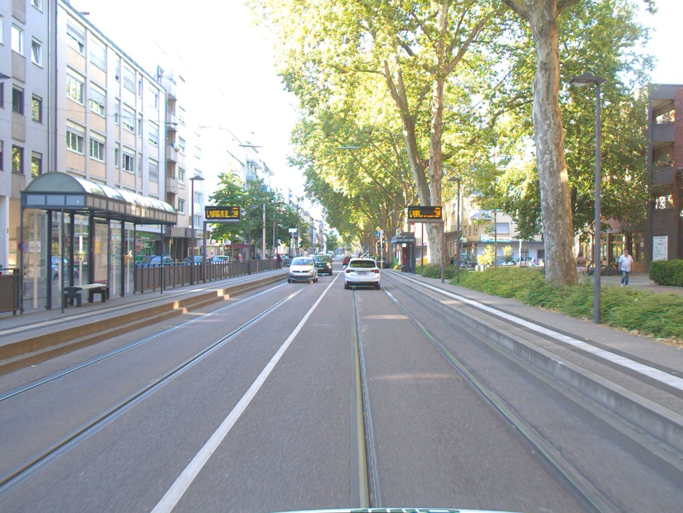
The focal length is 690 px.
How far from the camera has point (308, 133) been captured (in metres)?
66.0

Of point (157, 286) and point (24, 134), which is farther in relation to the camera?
point (24, 134)

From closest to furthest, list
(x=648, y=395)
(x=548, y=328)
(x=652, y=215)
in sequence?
(x=648, y=395) → (x=548, y=328) → (x=652, y=215)

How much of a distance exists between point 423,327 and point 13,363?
845cm

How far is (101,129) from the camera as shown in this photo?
1761 inches

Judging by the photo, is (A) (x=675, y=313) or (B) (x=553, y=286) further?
(B) (x=553, y=286)

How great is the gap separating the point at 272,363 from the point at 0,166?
27.7 meters

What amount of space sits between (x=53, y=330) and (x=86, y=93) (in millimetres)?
34187

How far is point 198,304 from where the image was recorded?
2036 cm

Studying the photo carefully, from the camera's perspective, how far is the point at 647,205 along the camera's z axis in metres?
50.6

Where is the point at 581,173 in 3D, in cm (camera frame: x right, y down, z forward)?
(1648, -544, 4665)

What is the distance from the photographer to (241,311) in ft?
65.1

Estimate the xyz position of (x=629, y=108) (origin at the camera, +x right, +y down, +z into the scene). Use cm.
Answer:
(2024, -988, 4769)

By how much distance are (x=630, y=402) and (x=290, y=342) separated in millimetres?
7157

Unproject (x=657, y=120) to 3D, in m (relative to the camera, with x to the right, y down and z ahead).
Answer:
(24.79, -10.16, 53.11)

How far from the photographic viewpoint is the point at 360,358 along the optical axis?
10815 mm

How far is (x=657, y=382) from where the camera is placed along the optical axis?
659cm

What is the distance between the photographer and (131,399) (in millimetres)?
7666

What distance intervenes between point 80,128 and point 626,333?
3737 cm

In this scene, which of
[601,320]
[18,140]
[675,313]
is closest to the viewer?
[675,313]

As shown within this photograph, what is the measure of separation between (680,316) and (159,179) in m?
52.1

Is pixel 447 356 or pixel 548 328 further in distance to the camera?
pixel 548 328

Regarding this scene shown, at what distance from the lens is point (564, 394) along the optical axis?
7136mm
